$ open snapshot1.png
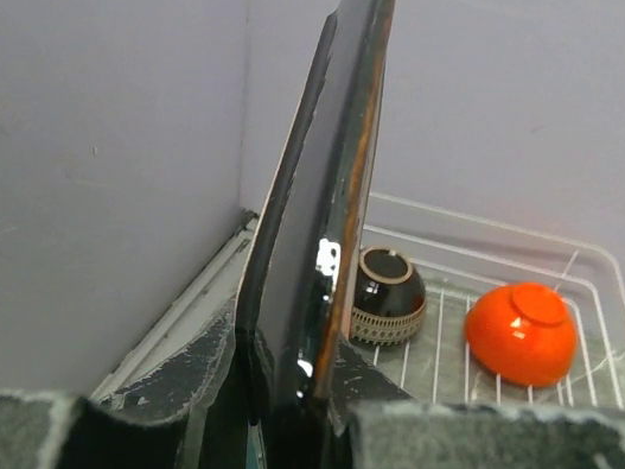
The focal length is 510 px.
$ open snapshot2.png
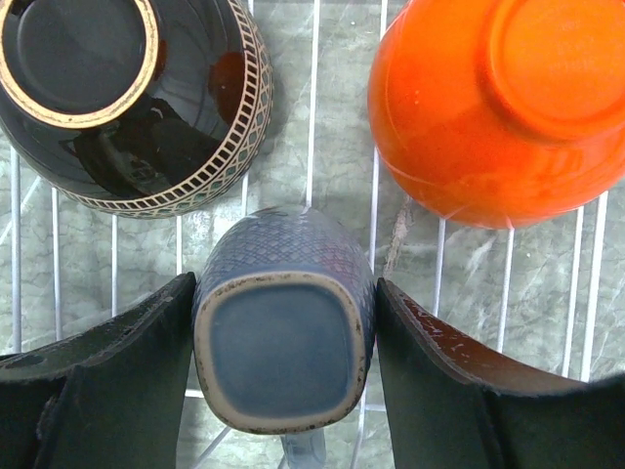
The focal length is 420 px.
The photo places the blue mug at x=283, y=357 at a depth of 4 in.
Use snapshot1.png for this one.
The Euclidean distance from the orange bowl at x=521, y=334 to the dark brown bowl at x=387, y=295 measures 5 in.
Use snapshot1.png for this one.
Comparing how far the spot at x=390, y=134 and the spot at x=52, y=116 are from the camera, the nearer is the spot at x=52, y=116.
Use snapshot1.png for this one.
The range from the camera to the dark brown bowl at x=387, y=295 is 19 in.
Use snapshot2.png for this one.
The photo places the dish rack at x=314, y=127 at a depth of 8 in.
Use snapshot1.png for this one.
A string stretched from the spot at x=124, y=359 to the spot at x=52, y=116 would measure 11 in.
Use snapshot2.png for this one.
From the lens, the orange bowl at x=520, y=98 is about 5 in away.
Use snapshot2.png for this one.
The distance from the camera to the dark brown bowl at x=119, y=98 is 5 in.
